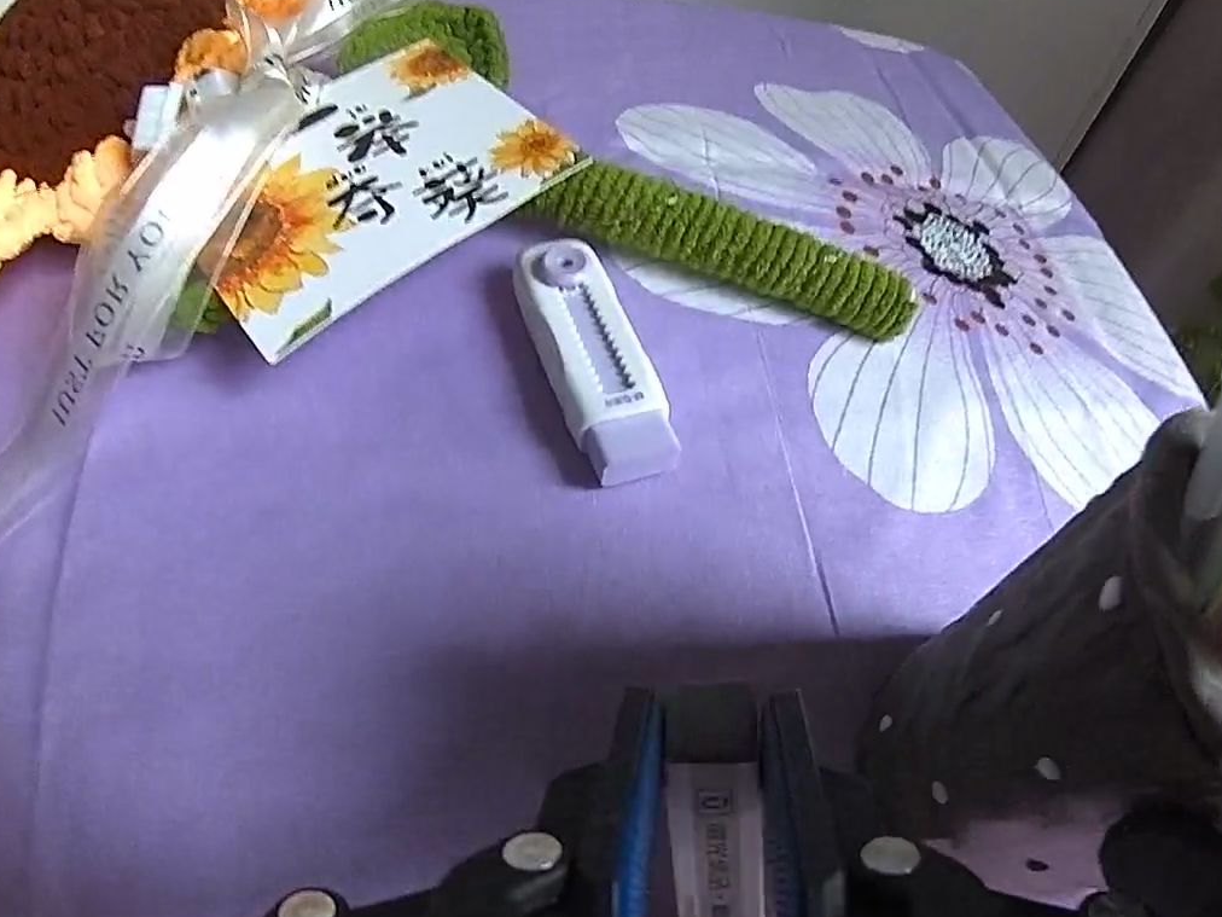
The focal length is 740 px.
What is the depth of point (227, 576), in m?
0.144
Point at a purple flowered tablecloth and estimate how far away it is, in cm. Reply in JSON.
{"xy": [297, 582], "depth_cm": 14.9}
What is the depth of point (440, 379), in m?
0.183
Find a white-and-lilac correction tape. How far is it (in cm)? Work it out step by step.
Location: (593, 365)
Edges: (548, 380), (640, 342)
Apparent size = sqrt((640 - 548)**2 + (380 - 342)**2) = 100 px
Physical size ~ 2.5 cm
Distance from the camera = focal length * physical size / apparent size = 740 * 2.5 / 100 = 18.5 cm
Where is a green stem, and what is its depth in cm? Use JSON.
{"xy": [744, 244], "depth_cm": 20.8}
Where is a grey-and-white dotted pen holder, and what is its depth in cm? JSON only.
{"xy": [1058, 703], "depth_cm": 9.7}
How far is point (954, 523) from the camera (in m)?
0.202
